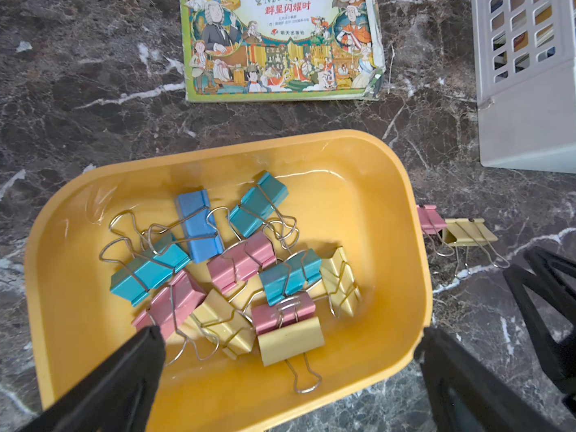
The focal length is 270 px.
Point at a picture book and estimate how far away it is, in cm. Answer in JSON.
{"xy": [282, 34], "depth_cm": 25.3}
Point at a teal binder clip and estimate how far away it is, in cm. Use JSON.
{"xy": [287, 276], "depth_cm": 22.1}
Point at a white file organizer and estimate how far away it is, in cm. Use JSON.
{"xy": [566, 118], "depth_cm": 22.6}
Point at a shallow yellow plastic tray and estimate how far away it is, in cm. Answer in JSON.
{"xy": [352, 205], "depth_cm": 25.7}
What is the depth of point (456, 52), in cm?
30.8
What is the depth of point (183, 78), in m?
0.236
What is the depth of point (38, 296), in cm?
14.4
